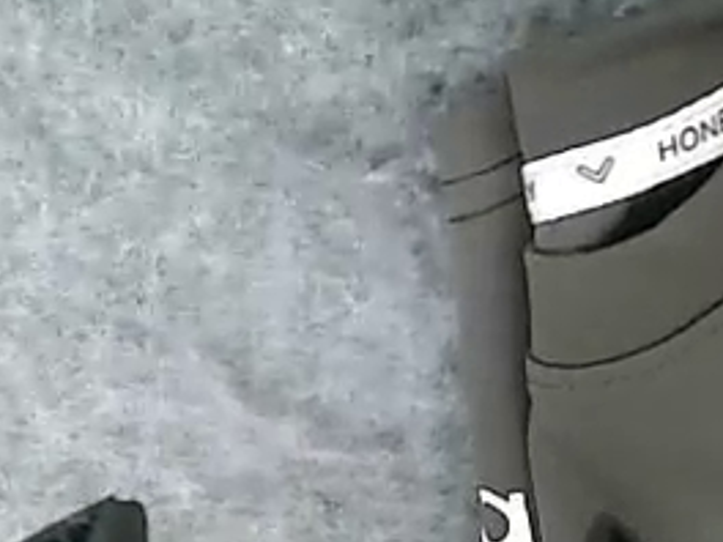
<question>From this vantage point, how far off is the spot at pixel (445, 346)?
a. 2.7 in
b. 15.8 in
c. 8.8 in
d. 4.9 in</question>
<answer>c. 8.8 in</answer>
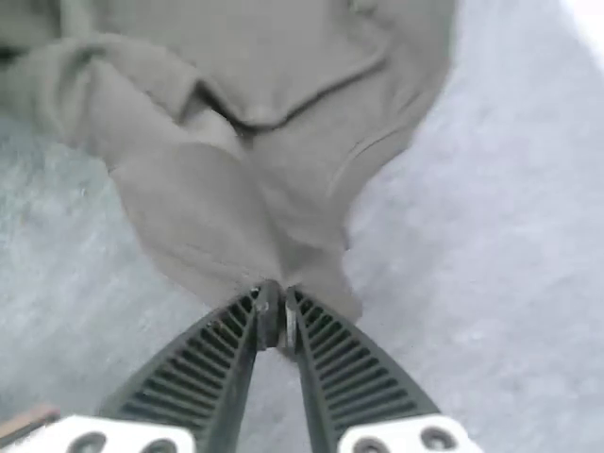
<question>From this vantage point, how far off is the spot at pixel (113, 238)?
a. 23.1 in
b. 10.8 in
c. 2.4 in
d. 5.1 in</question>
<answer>b. 10.8 in</answer>
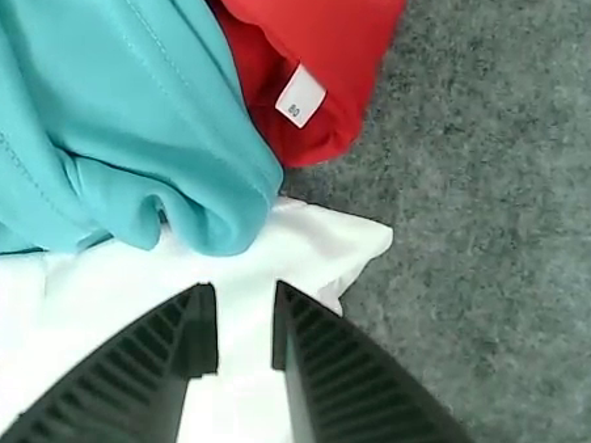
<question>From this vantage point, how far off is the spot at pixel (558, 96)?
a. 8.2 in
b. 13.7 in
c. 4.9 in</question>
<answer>a. 8.2 in</answer>
